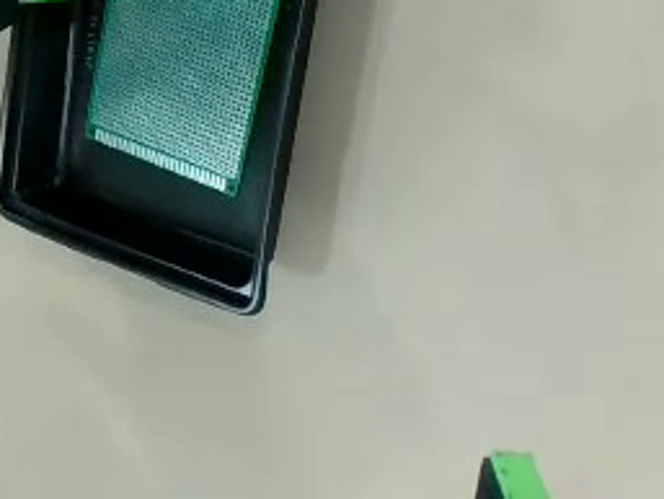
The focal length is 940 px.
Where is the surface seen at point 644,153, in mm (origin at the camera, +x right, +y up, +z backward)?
(102, 30, -288)

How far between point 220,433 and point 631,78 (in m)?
0.230

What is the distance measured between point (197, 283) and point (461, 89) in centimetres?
12.4

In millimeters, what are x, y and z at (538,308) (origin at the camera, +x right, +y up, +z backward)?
(72, -21, -317)

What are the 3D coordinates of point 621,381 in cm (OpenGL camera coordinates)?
(10.1, -4.5, -30.7)

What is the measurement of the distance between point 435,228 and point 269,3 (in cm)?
10.5

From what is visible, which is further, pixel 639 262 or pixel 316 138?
pixel 316 138

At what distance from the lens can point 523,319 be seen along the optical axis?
32.1cm

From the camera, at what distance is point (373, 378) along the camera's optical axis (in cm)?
35.6

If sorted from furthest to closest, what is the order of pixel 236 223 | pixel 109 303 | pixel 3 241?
pixel 3 241, pixel 109 303, pixel 236 223

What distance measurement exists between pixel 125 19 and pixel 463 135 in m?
0.156

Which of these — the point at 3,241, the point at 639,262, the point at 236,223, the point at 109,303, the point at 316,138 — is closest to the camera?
the point at 639,262

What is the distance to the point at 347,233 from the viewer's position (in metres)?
0.349

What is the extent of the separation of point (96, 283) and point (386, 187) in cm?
15.8

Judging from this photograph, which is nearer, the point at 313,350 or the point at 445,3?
the point at 445,3

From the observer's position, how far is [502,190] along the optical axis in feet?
1.031

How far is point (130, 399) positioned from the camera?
42.5cm

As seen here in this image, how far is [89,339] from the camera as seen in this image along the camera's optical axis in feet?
1.411

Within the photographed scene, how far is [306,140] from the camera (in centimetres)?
34.9

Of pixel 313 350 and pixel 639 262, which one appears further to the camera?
pixel 313 350

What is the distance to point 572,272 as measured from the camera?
12.13 inches

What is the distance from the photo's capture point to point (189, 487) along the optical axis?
1.371 feet

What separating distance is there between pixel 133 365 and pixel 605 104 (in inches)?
9.62
